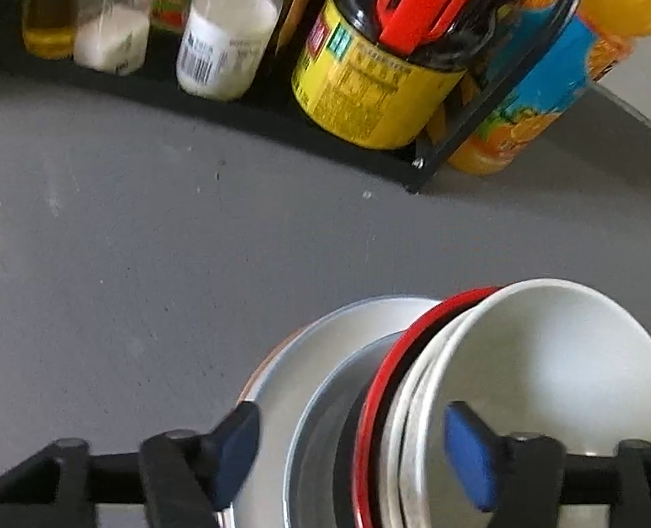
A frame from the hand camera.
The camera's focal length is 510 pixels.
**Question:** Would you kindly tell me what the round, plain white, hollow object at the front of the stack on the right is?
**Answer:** A white bowl.

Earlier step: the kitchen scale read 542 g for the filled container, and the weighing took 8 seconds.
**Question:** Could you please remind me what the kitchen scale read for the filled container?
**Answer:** The kitchen scale read 542 g.

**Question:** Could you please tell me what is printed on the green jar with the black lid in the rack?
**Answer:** The black-lidded jar is yellow, not green.

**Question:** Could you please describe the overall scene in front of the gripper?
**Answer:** The view looks down on a grey surface with a black rack of bottles and jars along the top. Below it, several dishes, including white ones and one with a red rim, are nested together. Two black gripper fingers reach in at the bottom edge.

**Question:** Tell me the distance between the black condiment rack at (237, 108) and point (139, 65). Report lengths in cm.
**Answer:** About 7.7 centimeters.

